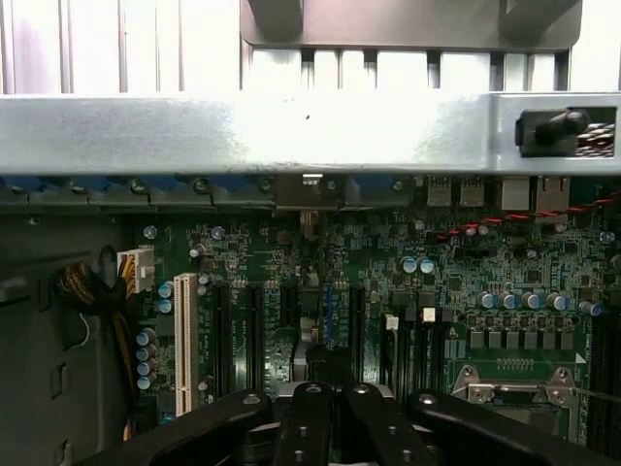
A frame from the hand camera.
Taking depth into account, what's the distance between pixel [103, 168] and pixel [116, 316], in m? 0.162
Taking depth into account, what's the distance between pixel [224, 233] and pixel [410, 222], in m? 0.112
Taking depth into account, what's the distance between pixel [167, 39] and pixel [78, 239], in m? 0.141
camera to pixel [103, 168] distance pls
Give it in m. 0.080
Let me know the depth of pixel [406, 84]. Give it in m. 0.241
How far off is pixel [410, 222] from whoever took this picture, in m? 0.226
